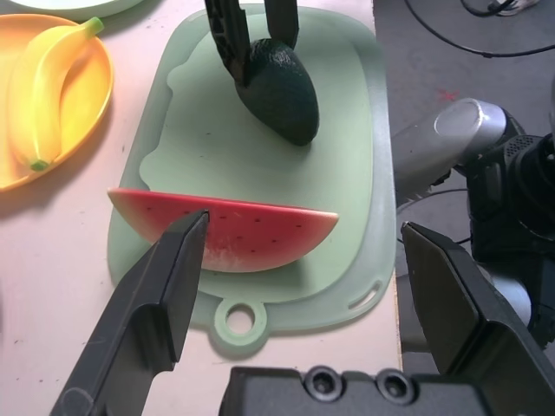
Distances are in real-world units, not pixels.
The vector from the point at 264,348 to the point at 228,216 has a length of 8.9 cm.
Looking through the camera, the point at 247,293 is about 21.4 cm away.
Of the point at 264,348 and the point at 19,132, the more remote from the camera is the point at 19,132.
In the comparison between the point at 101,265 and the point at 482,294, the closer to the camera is the point at 482,294.
